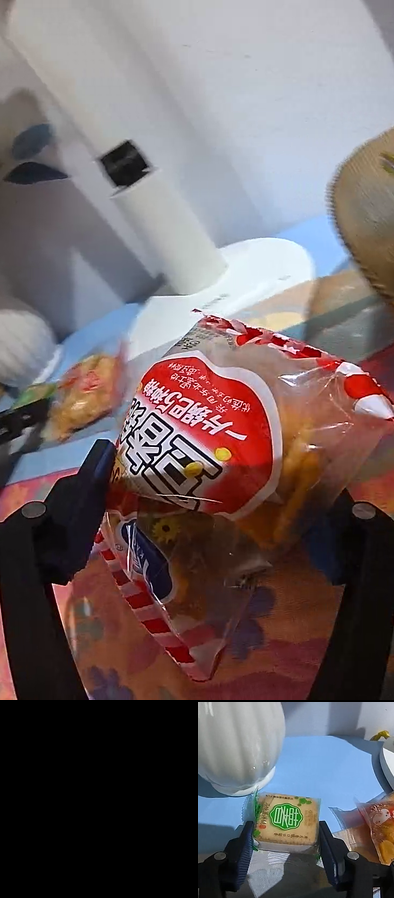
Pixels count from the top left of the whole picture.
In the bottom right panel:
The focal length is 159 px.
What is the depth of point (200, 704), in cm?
7.5
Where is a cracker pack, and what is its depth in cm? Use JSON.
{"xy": [286, 823], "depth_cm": 11.3}
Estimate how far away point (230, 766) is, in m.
0.106
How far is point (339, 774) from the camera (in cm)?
17.2
